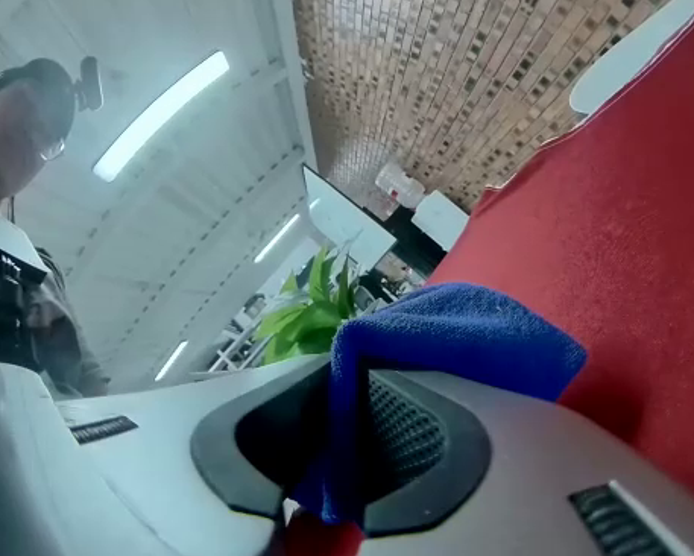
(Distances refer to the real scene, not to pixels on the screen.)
> How far is it from the spot at [319, 385] over to the spot at [160, 224]? Tell me briefly.
roughly 357.7 centimeters
> Distance, the spot at [509, 63] to the blue cloth seen at [456, 339]? Tell me briefly.
149.6 centimeters or so.
